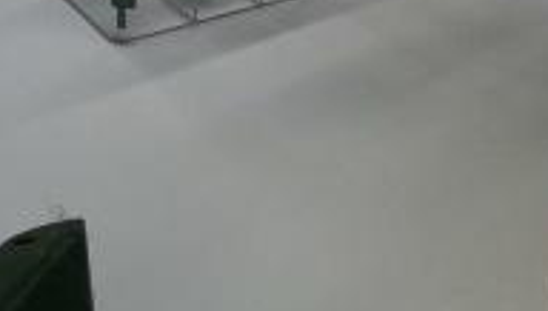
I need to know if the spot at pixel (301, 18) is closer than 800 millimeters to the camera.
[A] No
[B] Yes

B

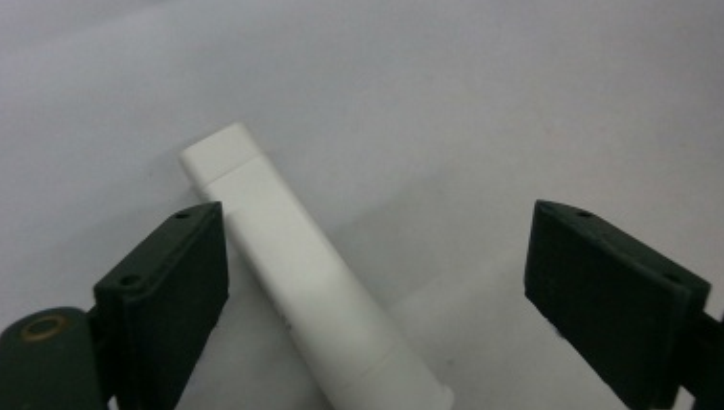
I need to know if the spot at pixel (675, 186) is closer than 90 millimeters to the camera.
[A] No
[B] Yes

A

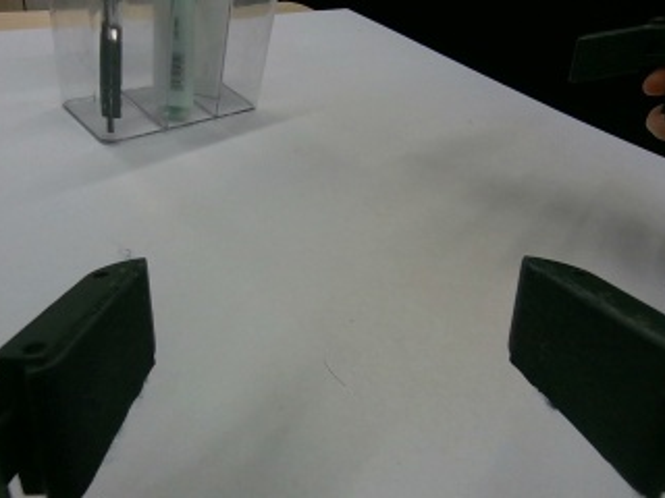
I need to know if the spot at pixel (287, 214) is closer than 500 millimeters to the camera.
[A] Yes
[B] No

A

